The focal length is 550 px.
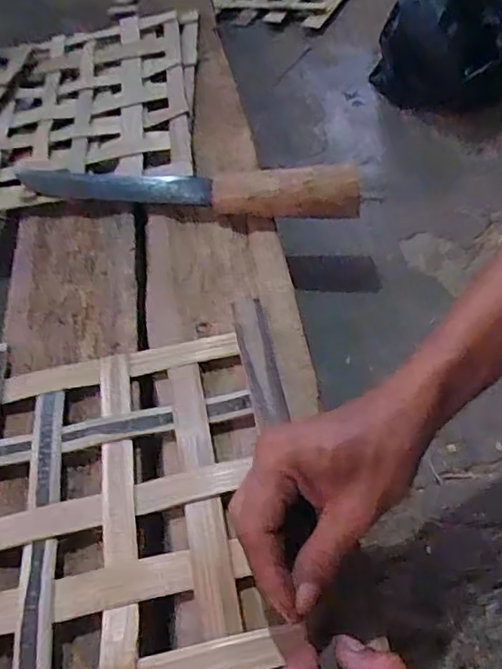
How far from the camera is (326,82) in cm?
77.7

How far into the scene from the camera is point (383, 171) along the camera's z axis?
0.649 m

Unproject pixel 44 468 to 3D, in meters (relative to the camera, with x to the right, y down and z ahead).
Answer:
(-0.135, 0.088, 0.365)

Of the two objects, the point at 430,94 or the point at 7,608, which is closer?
the point at 7,608

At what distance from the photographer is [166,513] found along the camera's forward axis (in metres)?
0.340

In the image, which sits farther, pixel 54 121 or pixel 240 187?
pixel 54 121

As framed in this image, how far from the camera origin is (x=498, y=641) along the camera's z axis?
1.046 ft

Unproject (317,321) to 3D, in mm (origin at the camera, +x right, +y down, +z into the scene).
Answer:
(60, -11, 495)

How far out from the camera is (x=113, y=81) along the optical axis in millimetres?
680

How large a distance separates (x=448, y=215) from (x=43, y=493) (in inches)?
18.22

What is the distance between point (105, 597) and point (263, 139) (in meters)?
0.505

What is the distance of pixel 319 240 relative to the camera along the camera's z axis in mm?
566

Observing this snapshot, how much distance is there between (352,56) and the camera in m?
0.833

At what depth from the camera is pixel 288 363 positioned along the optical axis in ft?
1.360

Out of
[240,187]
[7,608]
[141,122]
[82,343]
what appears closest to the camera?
[7,608]

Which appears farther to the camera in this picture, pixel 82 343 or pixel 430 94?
pixel 430 94

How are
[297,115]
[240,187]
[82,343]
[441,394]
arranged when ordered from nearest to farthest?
1. [441,394]
2. [82,343]
3. [240,187]
4. [297,115]

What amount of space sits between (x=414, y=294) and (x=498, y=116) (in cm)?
32.4

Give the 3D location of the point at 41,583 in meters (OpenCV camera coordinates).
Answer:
(-0.121, 0.144, 0.317)

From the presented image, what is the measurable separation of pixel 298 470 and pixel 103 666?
0.149 m

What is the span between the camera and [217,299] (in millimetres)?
465

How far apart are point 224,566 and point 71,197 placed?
0.386m

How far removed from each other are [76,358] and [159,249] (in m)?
0.128
